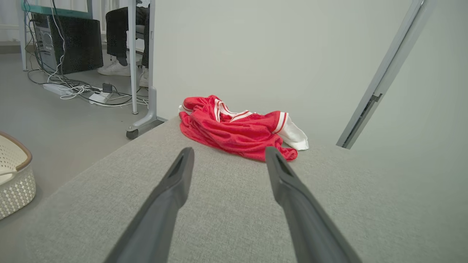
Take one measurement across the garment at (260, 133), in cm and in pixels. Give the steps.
Real size ≈ 31.5 cm
Edges: (178, 114), (308, 145)
Size in the image = √((308 − 178)² + (145 − 114)²) = 134 px
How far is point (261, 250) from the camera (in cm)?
19.3
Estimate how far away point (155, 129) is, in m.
0.384
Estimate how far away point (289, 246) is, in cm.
20.0
